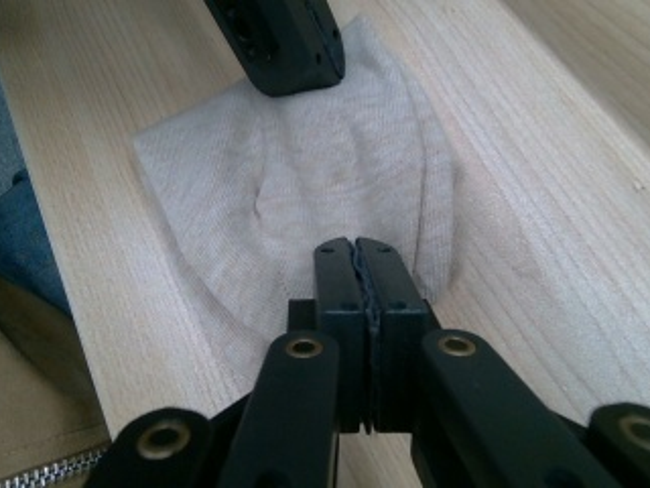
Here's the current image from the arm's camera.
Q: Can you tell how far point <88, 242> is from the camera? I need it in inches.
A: 5.6
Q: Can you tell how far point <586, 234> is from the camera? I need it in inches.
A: 4.8
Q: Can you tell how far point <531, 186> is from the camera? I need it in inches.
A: 5.0
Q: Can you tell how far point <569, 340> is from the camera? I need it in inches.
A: 4.5
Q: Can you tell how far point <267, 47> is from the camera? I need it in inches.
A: 4.5
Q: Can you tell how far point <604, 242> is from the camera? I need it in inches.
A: 4.7
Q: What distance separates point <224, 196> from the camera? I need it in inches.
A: 5.4
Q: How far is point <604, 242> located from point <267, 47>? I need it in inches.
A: 4.1
